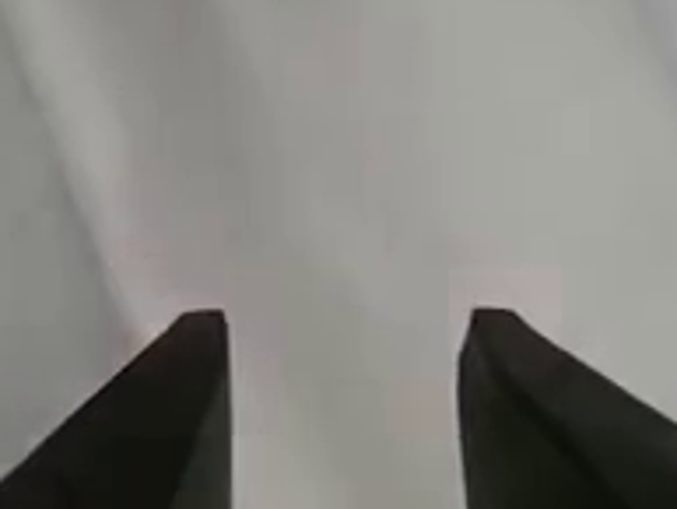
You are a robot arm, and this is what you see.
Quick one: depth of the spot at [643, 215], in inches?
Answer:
It's about 9.5 inches away.
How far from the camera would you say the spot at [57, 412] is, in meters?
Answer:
It's 0.232 meters away.
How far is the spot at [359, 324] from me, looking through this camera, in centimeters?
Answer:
Estimated at 23.6 centimeters.
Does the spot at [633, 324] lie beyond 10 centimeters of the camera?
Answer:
yep
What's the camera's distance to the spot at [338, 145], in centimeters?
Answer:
Looks like 24.3 centimeters.
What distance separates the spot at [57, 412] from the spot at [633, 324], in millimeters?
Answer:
Best guess: 119 millimeters.
